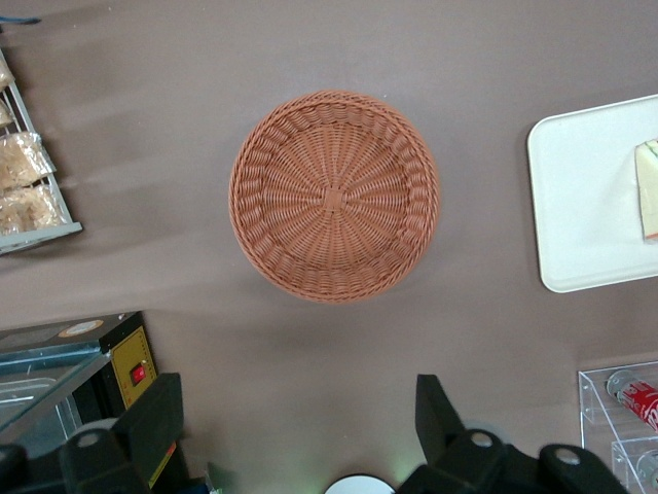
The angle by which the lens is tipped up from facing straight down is 12 deg.
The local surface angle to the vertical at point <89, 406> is 83 deg.
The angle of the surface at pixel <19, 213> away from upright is 63 deg.
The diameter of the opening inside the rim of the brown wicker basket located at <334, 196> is 10.9 inches.
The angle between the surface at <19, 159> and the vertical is 77 deg.
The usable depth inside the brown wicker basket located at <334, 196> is 1.8 inches.
